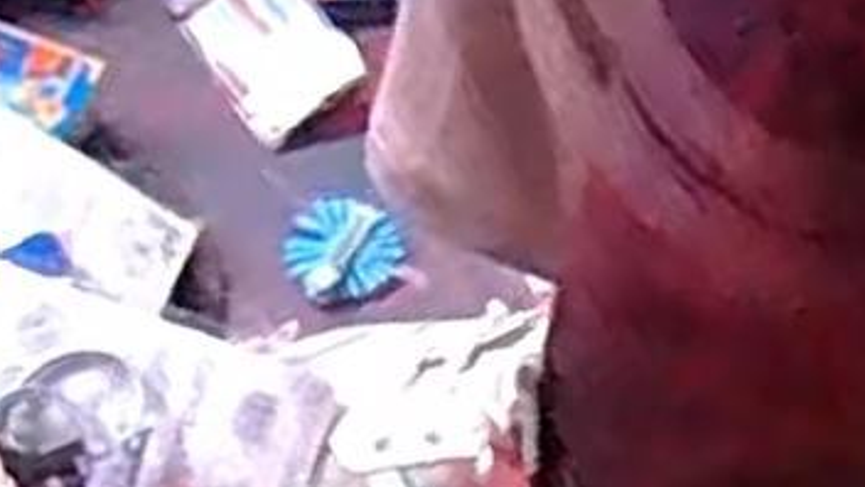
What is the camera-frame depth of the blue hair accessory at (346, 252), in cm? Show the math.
Opposite edges: (282, 254), (410, 255)
Actual size across the view ≈ 5.4 cm
Size in pixels = √((410 - 282)² + (255 - 254)²) = 128 px
Focal length ≈ 1900 px
Distance = focal length × actual size / size in pixels = 1900 × 5.4 / 128 = 80.2 cm
